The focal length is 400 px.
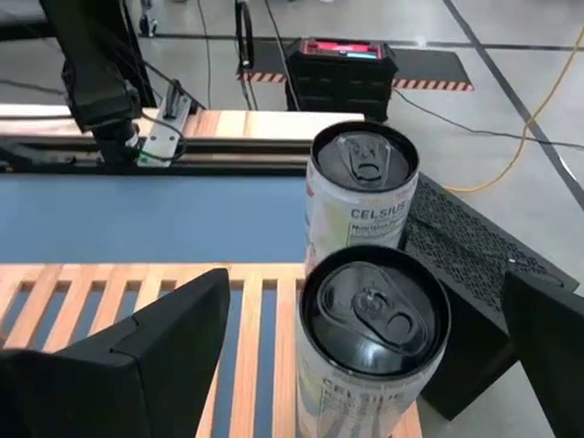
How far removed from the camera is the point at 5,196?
61.3 centimetres

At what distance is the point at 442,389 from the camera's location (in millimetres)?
1049

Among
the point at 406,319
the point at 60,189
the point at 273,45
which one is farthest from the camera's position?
the point at 273,45

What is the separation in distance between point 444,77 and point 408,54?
0.351 metres

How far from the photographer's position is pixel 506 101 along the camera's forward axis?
7.462 feet

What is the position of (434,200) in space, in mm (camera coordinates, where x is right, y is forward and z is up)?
(367, 973, 49)

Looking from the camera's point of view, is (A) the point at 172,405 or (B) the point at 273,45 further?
(B) the point at 273,45

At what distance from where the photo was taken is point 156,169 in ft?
2.086

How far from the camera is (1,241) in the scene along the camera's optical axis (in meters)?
0.560

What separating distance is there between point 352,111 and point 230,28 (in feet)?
4.191

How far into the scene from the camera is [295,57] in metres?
1.807

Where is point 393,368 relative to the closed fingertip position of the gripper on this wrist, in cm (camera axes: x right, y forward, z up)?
(1.1, 1.7, -3.0)

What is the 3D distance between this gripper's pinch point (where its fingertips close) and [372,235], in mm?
92

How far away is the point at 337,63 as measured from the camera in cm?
182.1

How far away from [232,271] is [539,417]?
4.170 ft

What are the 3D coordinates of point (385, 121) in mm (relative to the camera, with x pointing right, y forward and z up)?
(500, 2057, 524)

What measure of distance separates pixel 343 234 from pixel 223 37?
2791 mm

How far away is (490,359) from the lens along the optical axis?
2.670 ft

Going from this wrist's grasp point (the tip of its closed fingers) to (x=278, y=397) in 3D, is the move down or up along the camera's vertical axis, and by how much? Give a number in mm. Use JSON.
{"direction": "down", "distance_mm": 101}

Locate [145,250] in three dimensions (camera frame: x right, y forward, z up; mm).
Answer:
(-194, 546, -41)

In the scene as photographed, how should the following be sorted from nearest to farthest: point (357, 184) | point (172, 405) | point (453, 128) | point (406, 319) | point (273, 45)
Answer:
point (172, 405) → point (406, 319) → point (357, 184) → point (453, 128) → point (273, 45)

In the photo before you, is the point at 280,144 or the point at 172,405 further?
the point at 280,144

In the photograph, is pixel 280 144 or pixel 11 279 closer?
pixel 11 279

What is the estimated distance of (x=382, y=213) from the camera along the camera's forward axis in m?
0.185

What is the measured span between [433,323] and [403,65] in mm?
2737

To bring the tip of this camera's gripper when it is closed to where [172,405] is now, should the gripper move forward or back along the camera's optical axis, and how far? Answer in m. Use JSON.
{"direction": "back", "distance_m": 0.030}

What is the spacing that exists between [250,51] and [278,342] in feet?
4.425
